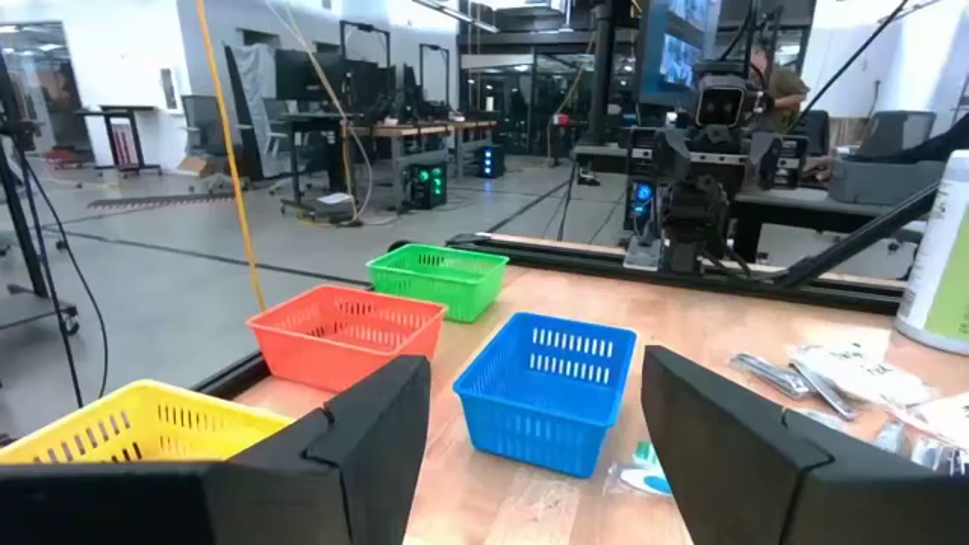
Prompt: If you pull the yellow tray seen at (x=156, y=423) toward the centre of the photo, on which side of it are you, left or right?
(A) right (B) left
Response: (A)

Prompt: Would the yellow tray seen at (x=156, y=423) survive a crop that discards the left half of the image?
(A) no (B) yes
Response: (A)

